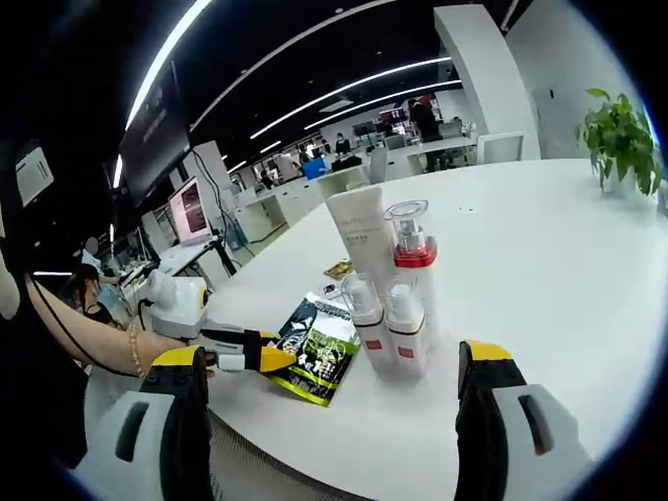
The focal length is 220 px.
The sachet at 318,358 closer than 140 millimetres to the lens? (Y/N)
N
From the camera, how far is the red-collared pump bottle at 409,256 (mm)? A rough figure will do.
183
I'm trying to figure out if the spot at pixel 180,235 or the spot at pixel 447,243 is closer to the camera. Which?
spot at pixel 447,243
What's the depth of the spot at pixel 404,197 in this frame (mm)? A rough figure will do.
773
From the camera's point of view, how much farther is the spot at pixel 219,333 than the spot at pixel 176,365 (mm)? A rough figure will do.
191
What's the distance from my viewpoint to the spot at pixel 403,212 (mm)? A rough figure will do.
177
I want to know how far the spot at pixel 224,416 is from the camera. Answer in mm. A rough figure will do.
216
